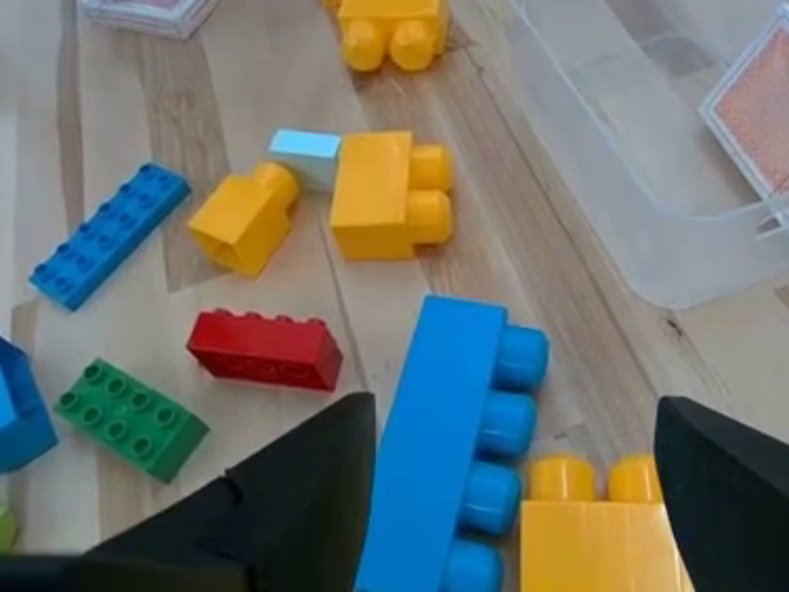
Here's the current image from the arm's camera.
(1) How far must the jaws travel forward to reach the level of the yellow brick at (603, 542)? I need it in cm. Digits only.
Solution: 10.7
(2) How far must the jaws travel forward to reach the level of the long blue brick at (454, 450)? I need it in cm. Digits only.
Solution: 14.2
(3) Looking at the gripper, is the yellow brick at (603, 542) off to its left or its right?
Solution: right
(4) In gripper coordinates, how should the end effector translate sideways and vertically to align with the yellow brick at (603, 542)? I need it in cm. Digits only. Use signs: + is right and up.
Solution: [4.4, -11.3]
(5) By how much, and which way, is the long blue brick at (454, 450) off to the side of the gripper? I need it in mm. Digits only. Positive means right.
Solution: -10
